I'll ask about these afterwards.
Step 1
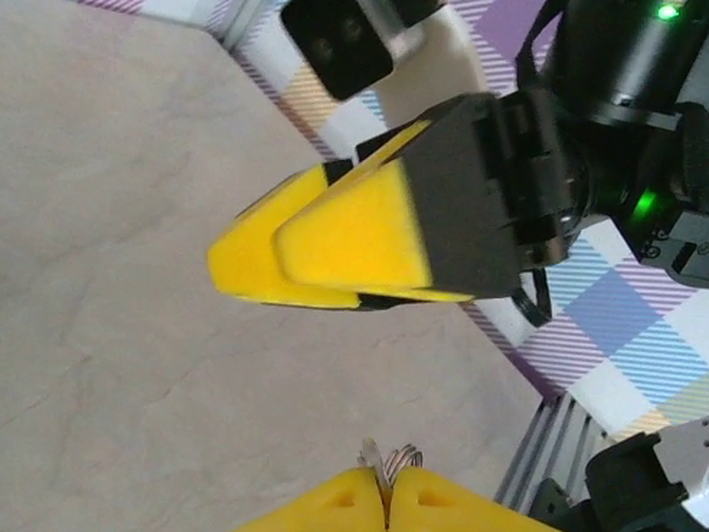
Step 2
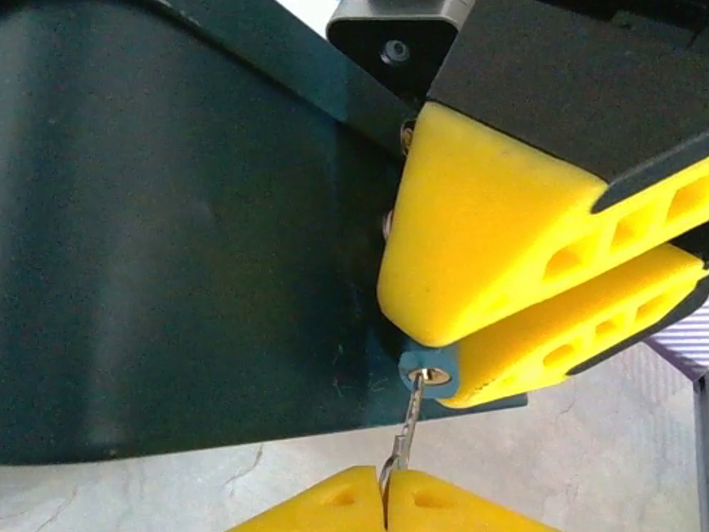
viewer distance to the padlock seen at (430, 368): 0.099 m
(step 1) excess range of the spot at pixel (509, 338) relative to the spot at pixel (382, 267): 0.651 m
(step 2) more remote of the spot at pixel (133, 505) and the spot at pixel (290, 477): The spot at pixel (290, 477)
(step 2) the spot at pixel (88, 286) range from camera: 0.062 m
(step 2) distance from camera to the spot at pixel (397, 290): 0.094 m
